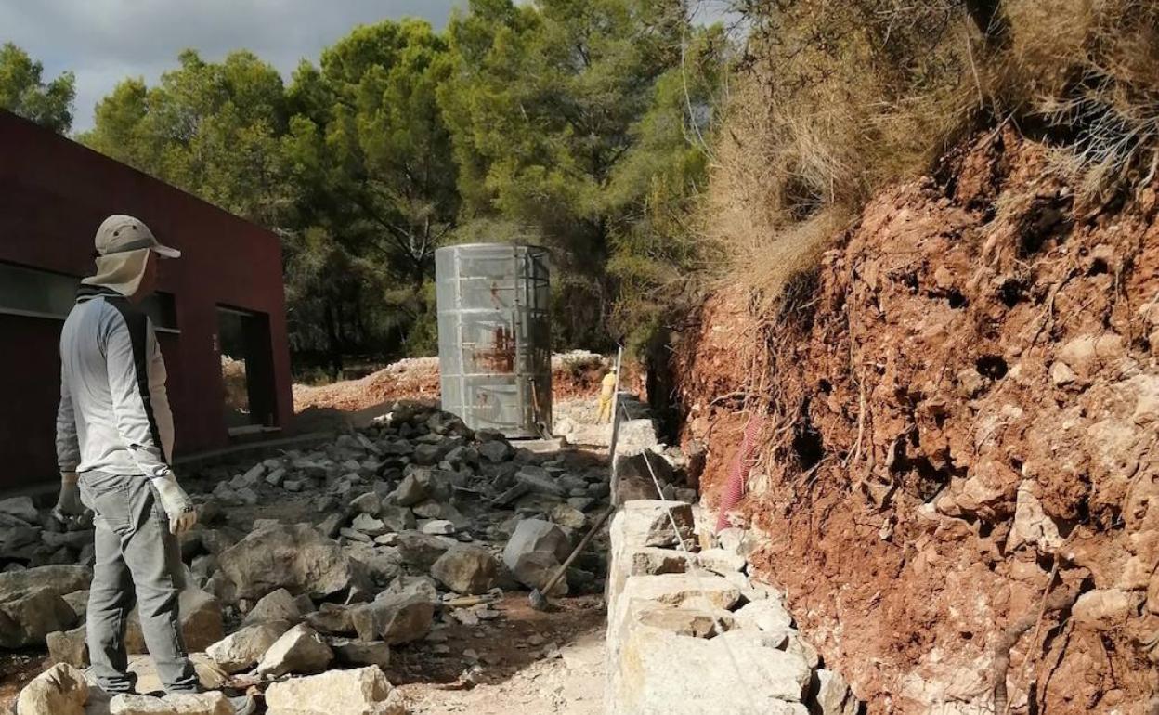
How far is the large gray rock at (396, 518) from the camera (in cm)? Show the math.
Endpoints: (381, 518), (415, 518)
Real size ≈ 32.4 cm
Apparent size = 415 - 381 = 34 px
Focal length ≈ 860 px
Distance = focal length × real size / apparent size = 860 × 32.4 / 34 = 819.5 cm
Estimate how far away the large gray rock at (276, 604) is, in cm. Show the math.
Endpoints: (244, 616), (303, 615)
Real size ≈ 34.0 cm
Apparent size = √((303 - 244)² + (616 - 615)²) = 59 px
Distance = focal length × real size / apparent size = 860 × 34.0 / 59 = 495.6 cm
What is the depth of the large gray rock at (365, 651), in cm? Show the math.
Endpoints: (332, 651), (391, 655)
Real size ≈ 32.2 cm
Apparent size = √((391 - 332)² + (655 - 651)²) = 59 px
Distance = focal length × real size / apparent size = 860 × 32.2 / 59 = 469.4 cm
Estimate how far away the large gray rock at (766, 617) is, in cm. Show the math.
Endpoints: (733, 617), (791, 617)
Real size ≈ 23.4 cm
Apparent size = 791 - 733 = 58 px
Distance = focal length × real size / apparent size = 860 × 23.4 / 58 = 347.0 cm
